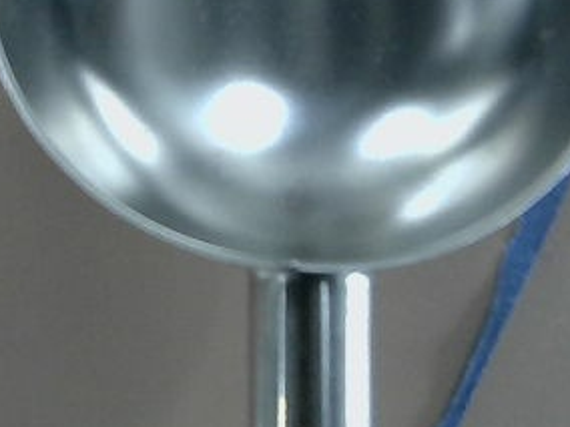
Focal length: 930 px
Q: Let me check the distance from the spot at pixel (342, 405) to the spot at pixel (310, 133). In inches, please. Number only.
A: 2
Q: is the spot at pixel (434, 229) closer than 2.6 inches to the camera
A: No
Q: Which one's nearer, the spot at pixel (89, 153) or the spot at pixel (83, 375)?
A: spot at pixel (89, 153)
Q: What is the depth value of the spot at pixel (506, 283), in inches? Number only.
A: 12
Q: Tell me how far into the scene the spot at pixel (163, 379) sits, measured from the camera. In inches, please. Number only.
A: 12
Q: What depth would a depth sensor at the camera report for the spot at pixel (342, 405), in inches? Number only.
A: 5
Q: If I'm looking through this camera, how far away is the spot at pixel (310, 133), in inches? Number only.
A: 6
